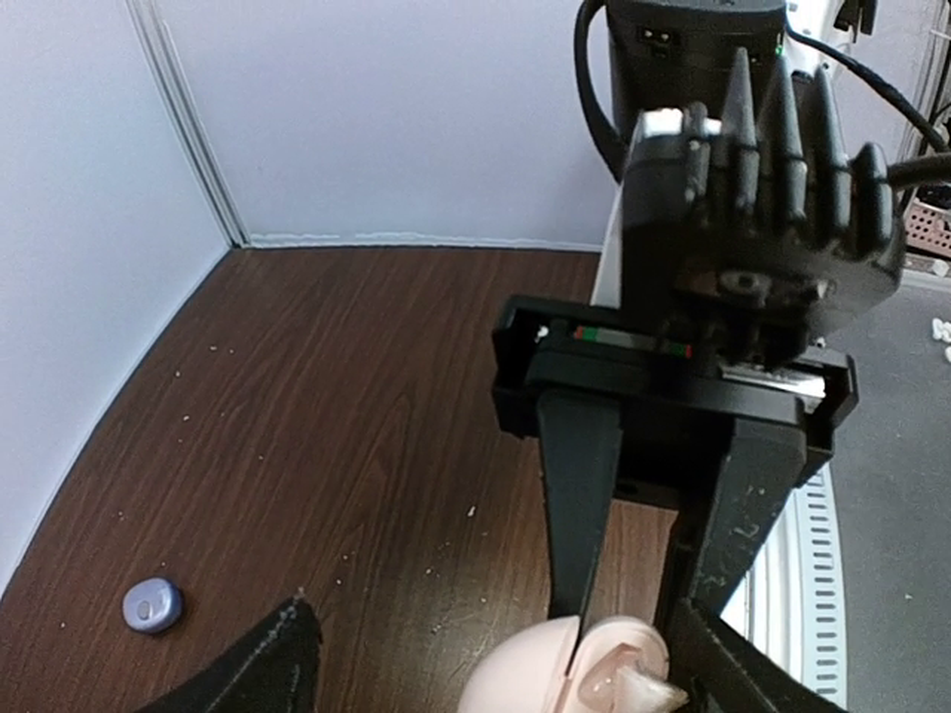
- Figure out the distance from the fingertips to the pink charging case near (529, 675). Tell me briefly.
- The pink charging case near (529, 675) sits 0.014 meters from the gripper's fingertips.
